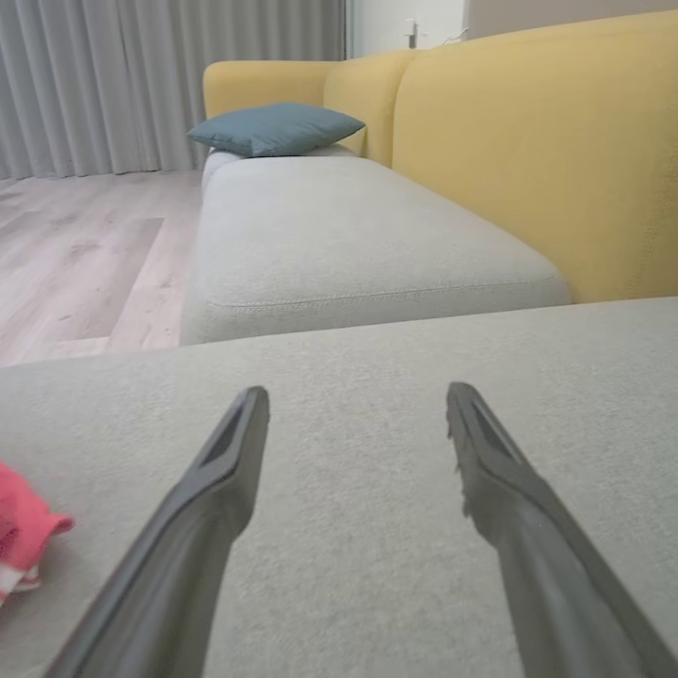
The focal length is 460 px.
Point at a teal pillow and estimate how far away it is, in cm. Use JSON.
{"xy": [273, 130], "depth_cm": 151.6}
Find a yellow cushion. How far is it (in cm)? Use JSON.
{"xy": [633, 135], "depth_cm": 59.3}
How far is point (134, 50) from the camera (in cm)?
294.1
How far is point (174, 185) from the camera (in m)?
2.87
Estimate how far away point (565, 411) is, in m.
0.30
